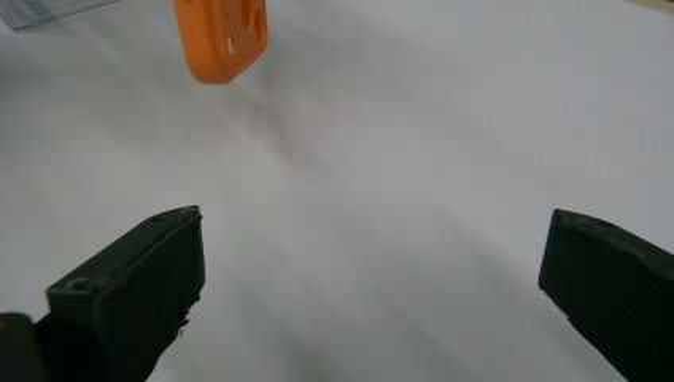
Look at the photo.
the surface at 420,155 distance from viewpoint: 0.18 m
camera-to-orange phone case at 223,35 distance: 0.12 m
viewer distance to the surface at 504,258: 0.15 m
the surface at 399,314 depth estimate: 0.13 m
